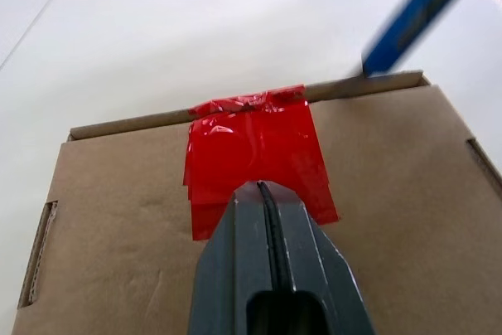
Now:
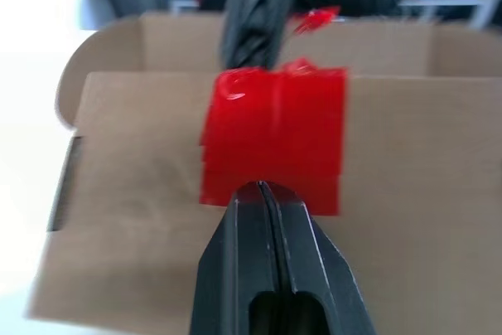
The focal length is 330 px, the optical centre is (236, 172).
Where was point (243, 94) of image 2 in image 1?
moved
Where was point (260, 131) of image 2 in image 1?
moved
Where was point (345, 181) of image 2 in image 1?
moved
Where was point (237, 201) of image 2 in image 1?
on the gripper
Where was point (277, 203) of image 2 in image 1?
on the gripper
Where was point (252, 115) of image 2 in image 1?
moved
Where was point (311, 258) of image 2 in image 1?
on the gripper
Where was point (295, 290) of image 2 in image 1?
on the gripper
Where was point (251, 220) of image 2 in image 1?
on the gripper
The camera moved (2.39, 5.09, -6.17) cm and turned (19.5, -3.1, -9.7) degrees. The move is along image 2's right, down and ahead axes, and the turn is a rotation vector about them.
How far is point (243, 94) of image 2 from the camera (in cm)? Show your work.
In image 1: it moved, so can't triangulate
Depth by eye: about 10.7 cm
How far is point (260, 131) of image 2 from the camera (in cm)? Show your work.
In image 1: it moved, so can't triangulate
Depth by eye: about 10.4 cm
